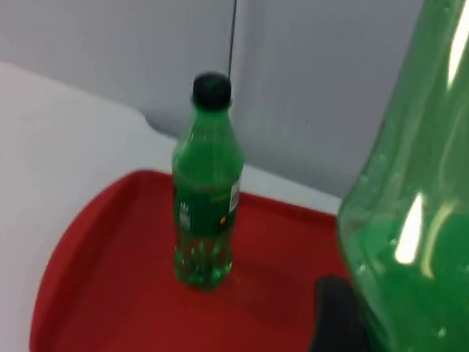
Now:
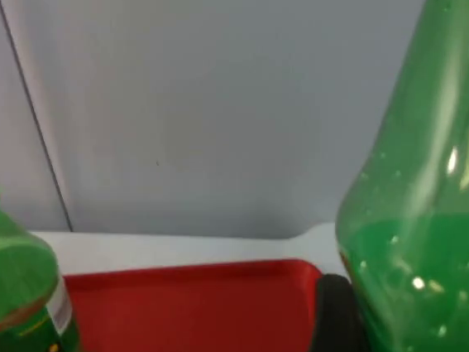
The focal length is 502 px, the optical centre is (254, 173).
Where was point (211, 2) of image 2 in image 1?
[385, 0]
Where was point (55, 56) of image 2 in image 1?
[251, 15]
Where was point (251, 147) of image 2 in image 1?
[377, 124]
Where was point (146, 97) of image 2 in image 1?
[308, 62]
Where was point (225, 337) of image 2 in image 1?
[314, 264]
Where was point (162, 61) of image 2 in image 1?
[330, 37]
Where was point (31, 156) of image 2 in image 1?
hidden
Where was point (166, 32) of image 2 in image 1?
[341, 16]
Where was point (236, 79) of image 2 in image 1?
[384, 65]
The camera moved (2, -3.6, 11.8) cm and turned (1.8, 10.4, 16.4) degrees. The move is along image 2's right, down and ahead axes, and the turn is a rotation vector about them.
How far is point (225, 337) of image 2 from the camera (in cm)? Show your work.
Match in image 1: (314, 264)
Lens distortion: small
Without the rotation = (314, 264) rotated by (-1.8, -10.4, -16.4) degrees = (249, 272)
Shift in y = 272 - 337 = -65 px
Pixels from centre = 272 - 173 = 99 px
Depth = (focal length × move down - pixels from centre × move ahead) / shift = (502 × (-3.6) - 99 × 11.8) / (-65) = (-1807.2 - 1168.2) / (-65) = -2975.4 / (-65) = 45.8 cm
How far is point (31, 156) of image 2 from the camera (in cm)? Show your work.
Match in image 1: hidden, so can't triangulate
Depth by eye ≈ 51.6 cm
